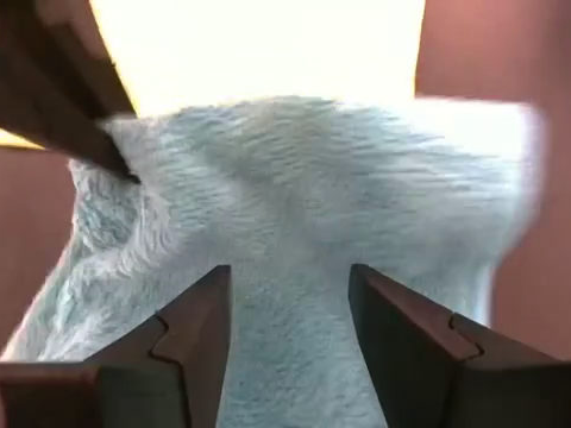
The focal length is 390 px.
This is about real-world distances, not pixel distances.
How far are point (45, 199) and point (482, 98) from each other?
0.678ft

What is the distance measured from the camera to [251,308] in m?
0.131

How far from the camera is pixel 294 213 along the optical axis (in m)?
0.129

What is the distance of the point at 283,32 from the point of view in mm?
219

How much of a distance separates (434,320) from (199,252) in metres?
0.081

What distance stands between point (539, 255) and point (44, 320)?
18.0 cm

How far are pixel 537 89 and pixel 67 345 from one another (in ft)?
0.731

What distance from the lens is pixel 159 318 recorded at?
0.071m

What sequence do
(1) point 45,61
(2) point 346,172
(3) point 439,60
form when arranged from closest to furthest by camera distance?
(1) point 45,61, (2) point 346,172, (3) point 439,60

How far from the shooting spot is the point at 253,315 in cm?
13.1

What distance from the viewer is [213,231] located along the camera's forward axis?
0.130 metres

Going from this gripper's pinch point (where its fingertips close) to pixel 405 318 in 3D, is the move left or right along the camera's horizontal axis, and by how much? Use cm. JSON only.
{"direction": "right", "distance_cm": 2.1}

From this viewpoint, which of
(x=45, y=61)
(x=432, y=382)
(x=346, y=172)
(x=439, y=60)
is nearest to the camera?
(x=432, y=382)

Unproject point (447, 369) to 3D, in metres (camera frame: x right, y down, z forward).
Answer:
(0.026, 0.025, 0.063)

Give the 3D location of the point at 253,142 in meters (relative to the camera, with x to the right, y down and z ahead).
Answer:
(-0.010, -0.023, 0.122)

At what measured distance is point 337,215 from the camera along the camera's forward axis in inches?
5.04

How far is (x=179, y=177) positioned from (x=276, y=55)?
0.381 ft

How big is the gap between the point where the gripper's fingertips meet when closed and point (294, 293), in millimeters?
22

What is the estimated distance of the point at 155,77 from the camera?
0.683 feet

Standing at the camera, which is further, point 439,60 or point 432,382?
point 439,60

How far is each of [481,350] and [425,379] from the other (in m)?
0.012

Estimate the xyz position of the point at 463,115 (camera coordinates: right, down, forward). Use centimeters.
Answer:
(5.4, -3.0, 12.2)

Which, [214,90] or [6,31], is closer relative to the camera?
[6,31]

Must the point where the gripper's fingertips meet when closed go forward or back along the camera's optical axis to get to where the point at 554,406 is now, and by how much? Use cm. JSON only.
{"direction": "back", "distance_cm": 6.5}

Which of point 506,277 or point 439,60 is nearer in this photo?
point 506,277

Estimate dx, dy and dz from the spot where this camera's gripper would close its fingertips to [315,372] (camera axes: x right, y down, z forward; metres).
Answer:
(0.008, 0.032, 0.017)

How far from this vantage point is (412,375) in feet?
0.244
